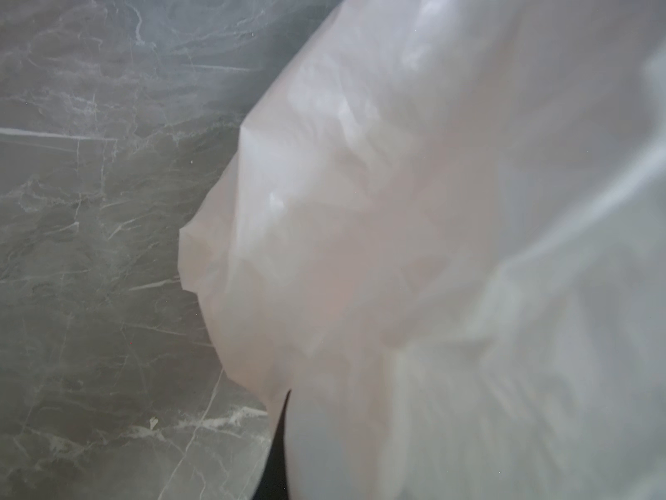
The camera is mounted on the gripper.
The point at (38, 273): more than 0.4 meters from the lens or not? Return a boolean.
False
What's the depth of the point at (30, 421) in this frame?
0.182 meters
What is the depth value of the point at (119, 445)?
0.187 meters
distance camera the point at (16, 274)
0.191 meters
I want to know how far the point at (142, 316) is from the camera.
0.197 meters
